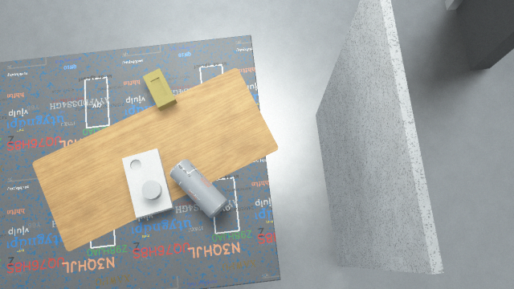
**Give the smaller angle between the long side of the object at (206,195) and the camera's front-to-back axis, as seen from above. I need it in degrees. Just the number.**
43

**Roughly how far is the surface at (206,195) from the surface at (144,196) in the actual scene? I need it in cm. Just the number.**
13.2

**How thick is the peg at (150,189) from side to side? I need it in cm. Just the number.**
4.0

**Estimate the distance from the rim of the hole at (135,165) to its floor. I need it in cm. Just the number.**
0.9

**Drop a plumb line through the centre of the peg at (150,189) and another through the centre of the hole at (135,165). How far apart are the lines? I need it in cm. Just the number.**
7.0

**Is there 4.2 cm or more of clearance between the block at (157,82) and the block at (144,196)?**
yes

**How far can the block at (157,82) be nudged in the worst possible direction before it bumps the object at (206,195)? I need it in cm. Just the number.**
13.4

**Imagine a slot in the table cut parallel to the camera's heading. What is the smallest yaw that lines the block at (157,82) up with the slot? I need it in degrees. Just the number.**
26

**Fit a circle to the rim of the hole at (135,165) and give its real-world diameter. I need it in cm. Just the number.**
2.5

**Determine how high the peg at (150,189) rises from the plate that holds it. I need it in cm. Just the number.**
2.1

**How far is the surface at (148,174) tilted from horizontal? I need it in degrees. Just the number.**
0

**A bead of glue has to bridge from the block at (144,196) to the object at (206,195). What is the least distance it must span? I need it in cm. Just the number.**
1.3

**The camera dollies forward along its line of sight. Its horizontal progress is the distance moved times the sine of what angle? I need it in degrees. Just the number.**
13

